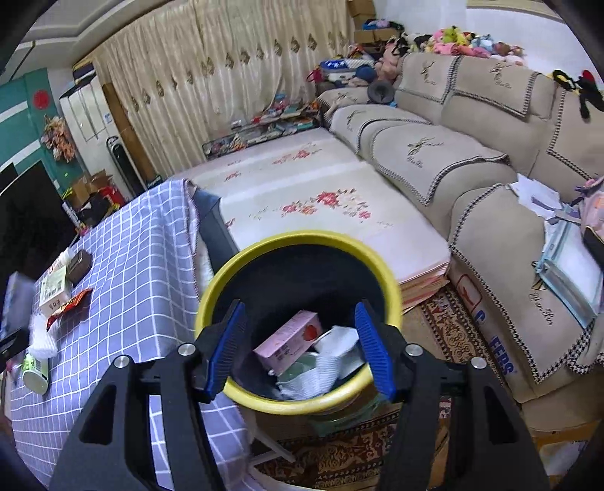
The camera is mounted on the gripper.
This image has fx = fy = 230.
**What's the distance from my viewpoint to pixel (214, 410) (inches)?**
7 inches.

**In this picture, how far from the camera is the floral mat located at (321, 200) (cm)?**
120 centimeters.

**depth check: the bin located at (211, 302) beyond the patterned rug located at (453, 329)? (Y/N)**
N.

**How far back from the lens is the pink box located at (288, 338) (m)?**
0.34 meters.

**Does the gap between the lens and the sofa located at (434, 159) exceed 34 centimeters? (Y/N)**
Y.

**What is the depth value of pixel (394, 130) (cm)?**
106 centimeters.

